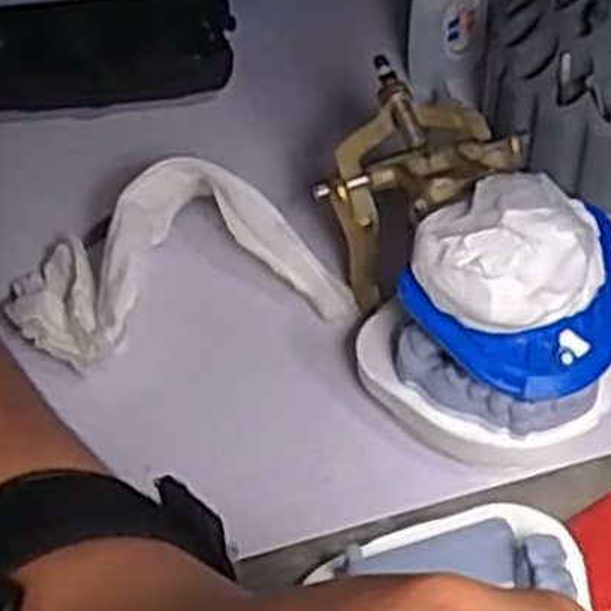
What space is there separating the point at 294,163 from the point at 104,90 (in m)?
0.088

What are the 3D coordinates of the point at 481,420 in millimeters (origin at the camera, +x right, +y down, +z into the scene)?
(51, 33, 326)

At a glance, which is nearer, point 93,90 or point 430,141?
point 430,141

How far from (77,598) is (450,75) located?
0.317m

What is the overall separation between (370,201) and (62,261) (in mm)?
114

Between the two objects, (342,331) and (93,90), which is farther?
(93,90)

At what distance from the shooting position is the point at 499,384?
0.312 m

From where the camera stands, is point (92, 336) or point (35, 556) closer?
point (35, 556)

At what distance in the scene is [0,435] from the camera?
0.251 m

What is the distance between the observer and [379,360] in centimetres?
34.7

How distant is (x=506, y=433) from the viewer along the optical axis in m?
0.324

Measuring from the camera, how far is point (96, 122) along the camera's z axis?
0.470m

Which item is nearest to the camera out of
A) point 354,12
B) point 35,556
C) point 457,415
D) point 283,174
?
point 35,556

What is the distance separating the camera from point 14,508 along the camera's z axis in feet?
0.757

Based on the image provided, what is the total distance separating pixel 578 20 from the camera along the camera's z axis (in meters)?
0.450

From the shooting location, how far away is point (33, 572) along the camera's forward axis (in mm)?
214

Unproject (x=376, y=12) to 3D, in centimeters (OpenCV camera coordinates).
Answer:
(3.2, -13.3, 51.4)

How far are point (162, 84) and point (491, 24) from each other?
135 mm

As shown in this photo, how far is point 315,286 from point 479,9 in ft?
0.471

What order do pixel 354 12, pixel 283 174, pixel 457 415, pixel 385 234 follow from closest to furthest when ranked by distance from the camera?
pixel 457 415 < pixel 385 234 < pixel 283 174 < pixel 354 12

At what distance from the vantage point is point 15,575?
215 mm

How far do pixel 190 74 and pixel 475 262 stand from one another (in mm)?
205

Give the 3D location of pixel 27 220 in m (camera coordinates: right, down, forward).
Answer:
(-0.124, -0.038, 0.506)
